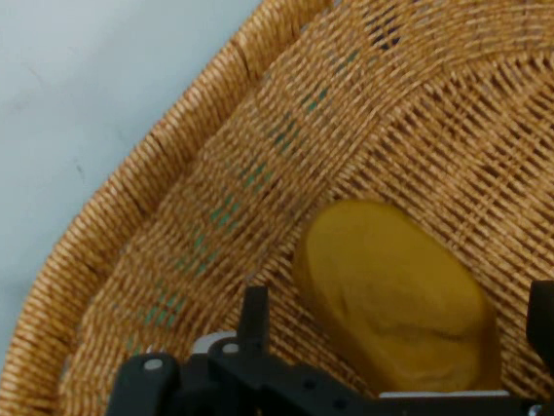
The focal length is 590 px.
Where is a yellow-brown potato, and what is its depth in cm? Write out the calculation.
Pixel: (401, 307)
Opposite edges: (345, 356), (456, 259)
Span in pixels = √((456 - 345)² + (356 - 259)²) = 147 px
Physical span ≈ 5.2 cm
Depth = focal length × physical span / span in pixels = 590 × 5.2 / 147 = 20.9 cm
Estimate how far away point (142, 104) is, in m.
0.315
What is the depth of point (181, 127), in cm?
21.1
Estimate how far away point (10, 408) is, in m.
0.197
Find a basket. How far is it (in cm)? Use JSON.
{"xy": [461, 112], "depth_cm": 26.5}
